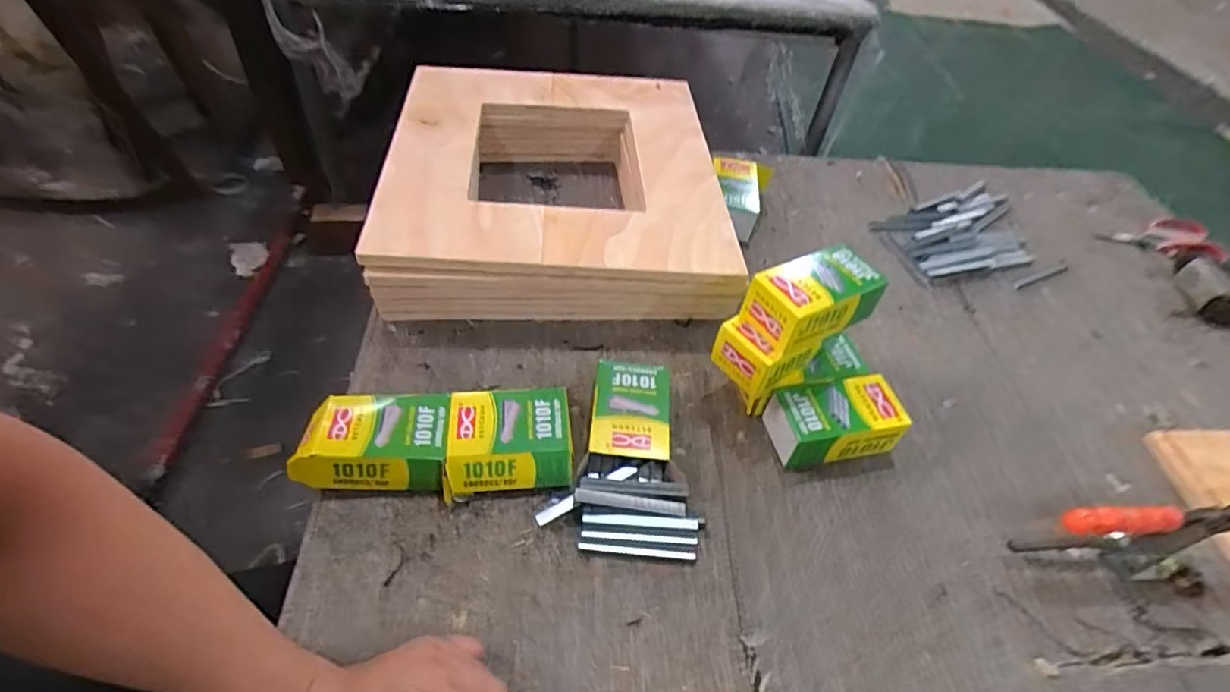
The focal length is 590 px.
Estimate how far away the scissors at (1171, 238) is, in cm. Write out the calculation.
Edge pixels: (1096, 237), (1229, 253)
True size across the view ≈ 20.7 cm
Size in the image = √((1229 - 1096)² + (253 - 237)²) = 134 px
Depth = focal length × true size / size in the image = 590 × 20.7 / 134 = 91.1 cm
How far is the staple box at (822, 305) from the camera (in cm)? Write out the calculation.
Edge pixels: (745, 320), (877, 270)
True size across the view ≈ 13.4 cm
Size in the image = √((877 - 745)² + (320 - 270)²) = 141 px
Depth = focal length × true size / size in the image = 590 × 13.4 / 141 = 56.1 cm
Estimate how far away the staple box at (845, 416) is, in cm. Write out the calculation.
Edge pixels: (767, 433), (903, 406)
True size across the view ≈ 14.0 cm
Size in the image = √((903 - 767)² + (433 - 406)²) = 139 px
Depth = focal length × true size / size in the image = 590 × 14.0 / 139 = 59.4 cm
